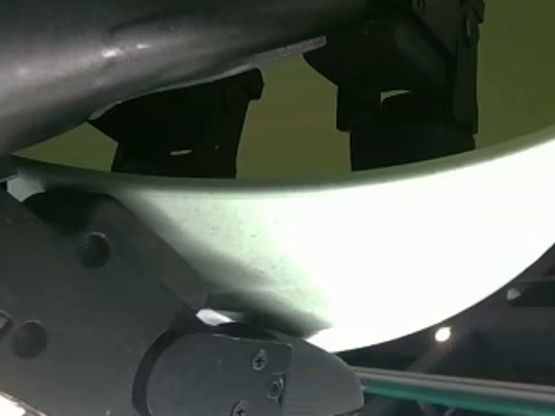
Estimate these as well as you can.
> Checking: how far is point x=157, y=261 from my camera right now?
102 mm
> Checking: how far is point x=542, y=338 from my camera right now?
4105 mm
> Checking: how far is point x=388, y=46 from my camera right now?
107 mm
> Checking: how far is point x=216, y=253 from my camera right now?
107 mm
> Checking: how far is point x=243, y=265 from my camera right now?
109 mm
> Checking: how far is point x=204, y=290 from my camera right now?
110 mm
